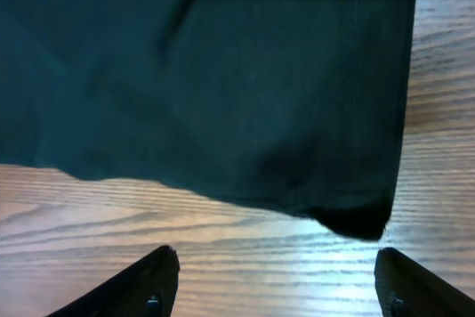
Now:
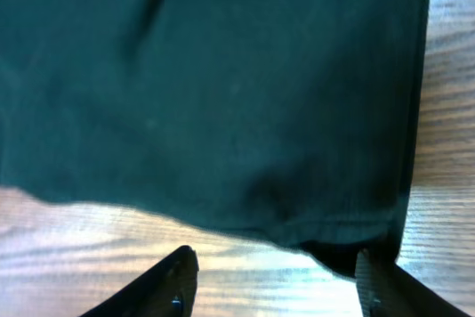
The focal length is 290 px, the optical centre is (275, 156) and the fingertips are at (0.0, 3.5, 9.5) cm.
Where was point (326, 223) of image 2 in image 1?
[329, 191]
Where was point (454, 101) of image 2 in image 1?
[435, 88]
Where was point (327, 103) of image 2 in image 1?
[331, 90]
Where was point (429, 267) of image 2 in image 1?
[415, 230]
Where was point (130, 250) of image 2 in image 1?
[151, 223]
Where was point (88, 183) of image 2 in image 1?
[117, 161]
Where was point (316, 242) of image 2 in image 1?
[321, 208]
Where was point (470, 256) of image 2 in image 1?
[448, 219]
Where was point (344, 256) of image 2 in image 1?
[346, 218]
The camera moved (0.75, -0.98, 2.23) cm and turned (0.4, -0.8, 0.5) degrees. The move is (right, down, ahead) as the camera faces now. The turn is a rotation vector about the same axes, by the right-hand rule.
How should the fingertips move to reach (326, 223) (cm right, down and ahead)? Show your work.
In image 1: (329, 191)
Lens distortion: small
Without the rotation = (329, 191) rotated by (-0.4, 0.8, -0.5) degrees = (334, 193)
Shift in y = 193 − 223 = -30 px
Pixels from centre = 193 − 156 = 37 px
Depth = (focal length × move down − pixels from centre × move ahead) / shift = (290 × (-0.98) − 37 × 2.23) / (-30) = (-284.2 − 82.51) / (-30) = -366.71 / (-30) = 12.2 cm
Right of the camera = (x − centre x) × depth / focal length = (326 − 275) × 12.2 / 290 = 2.1 cm
Down from the camera = (y − centre y) × depth / focal length = (223 − 156) × 12.2 / 290 = 2.8 cm
Offset = (right, down, depth) − fingertips = (2.1, 2.8, 12.2) − (0.0, 3.5, 9.5) = (2.1, -0.7, 2.7) cm
Between the fingers? no
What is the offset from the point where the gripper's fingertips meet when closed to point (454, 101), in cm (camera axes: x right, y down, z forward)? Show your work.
In image 1: (435, 88)
Lens distortion: small
Without the rotation = (435, 88) rotated by (-0.4, 0.8, -0.5) degrees = (439, 88)
Shift in x = 439 − 454 = -15 px
Pixels from centre = 439 − 275 = 164 px
Depth = (focal length × move right − pixels from centre × move ahead) / shift = (290 × 0.75 − 164 × 2.23) / (-15) = (217.5 − 365.72) / (-15) = -148.22 / (-15) = 9.9 cm
Right of the camera = (x − centre x) × depth / focal length = (454 − 275) × 9.9 / 290 = 6.1 cm
Down from the camera = (y − centre y) × depth / focal length = (101 − 156) × 9.9 / 290 = -1.9 cm
Offset = (right, down, depth) − fingertips = (6.1, -1.9, 9.9) − (0.0, 3.5, 9.5) = (6.1, -5.4, 0.4) cm
Between the fingers? no
